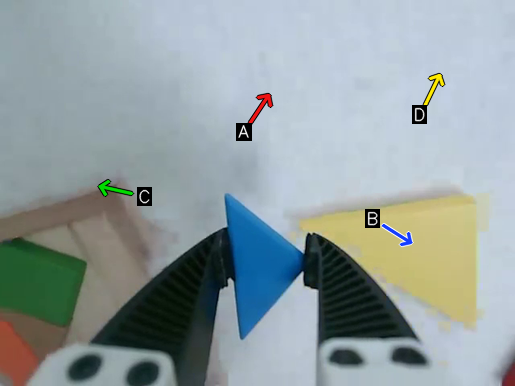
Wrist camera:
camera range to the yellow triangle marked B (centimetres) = 15.1
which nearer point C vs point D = point D
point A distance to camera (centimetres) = 13.4
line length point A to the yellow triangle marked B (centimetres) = 8.4
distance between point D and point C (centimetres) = 13.8
